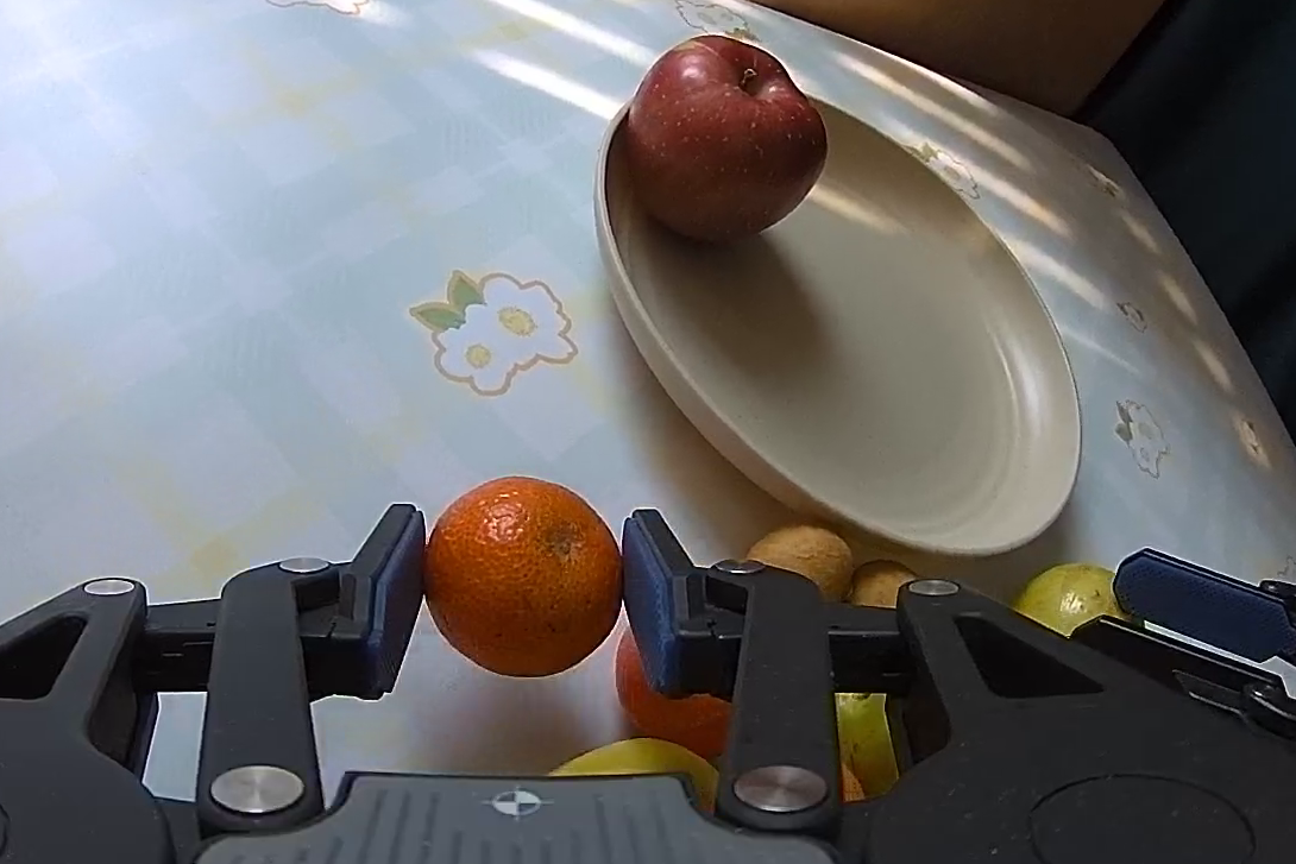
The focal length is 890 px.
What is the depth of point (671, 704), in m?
0.16
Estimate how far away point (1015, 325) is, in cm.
31.0
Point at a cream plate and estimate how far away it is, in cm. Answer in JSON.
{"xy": [868, 357], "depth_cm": 28.5}
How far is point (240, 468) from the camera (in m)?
0.19
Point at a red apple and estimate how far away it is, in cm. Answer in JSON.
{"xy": [723, 137], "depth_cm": 24.3}
